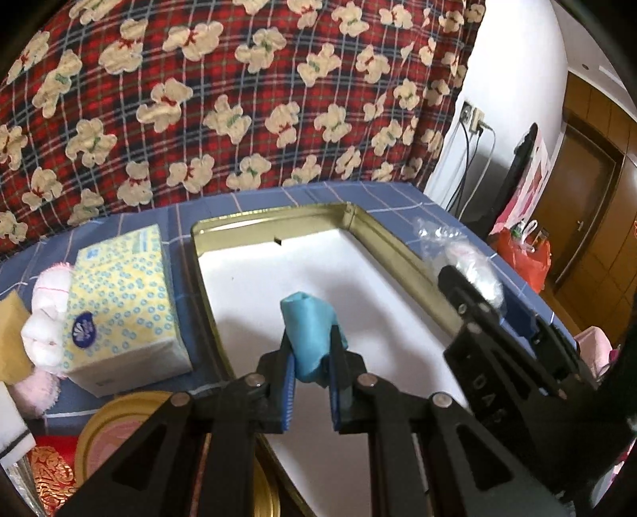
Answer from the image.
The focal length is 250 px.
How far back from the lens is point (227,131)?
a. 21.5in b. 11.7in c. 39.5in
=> b.
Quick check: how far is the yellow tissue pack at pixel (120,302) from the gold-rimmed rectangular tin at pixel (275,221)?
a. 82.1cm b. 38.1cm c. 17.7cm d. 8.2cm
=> c.
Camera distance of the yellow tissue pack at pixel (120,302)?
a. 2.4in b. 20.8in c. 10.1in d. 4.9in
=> d.
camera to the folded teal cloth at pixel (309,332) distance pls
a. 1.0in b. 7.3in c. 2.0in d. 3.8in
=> d.
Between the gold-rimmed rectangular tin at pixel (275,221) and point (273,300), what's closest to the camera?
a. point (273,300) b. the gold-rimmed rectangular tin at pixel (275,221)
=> a.
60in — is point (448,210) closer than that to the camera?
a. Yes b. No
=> a.
